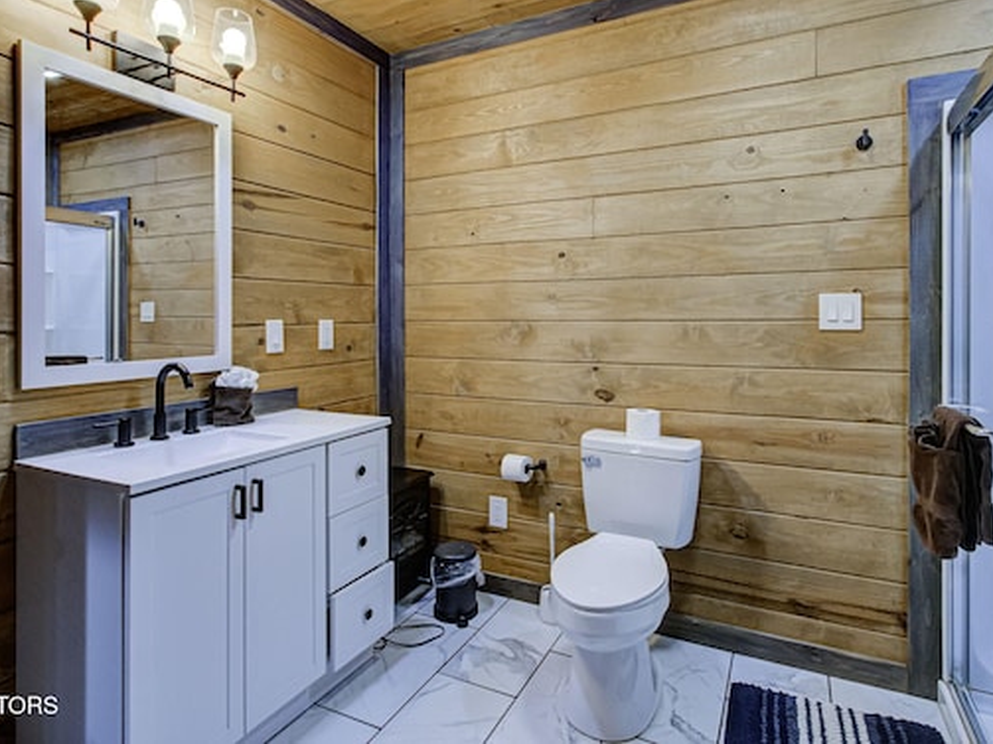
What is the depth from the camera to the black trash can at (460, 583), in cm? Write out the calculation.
Edges: (459, 540), (459, 627)
Physical size parallel to the image plane: about 34.5 cm
Size in pixels = 627 - 540 = 87 px
Focal length: about 590 px
Distance = focal length * physical size / size in pixels = 590 * 34.5 / 87 = 234.0 cm
